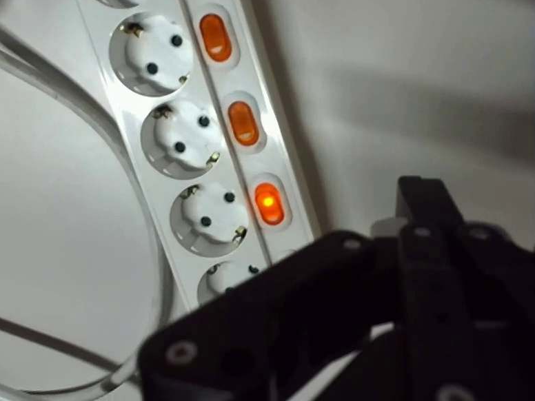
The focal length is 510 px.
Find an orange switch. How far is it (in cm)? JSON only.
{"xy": [214, 33], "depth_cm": 23.2}
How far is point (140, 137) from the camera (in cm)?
24.1
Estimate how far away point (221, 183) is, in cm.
24.7
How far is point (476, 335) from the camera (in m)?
0.09
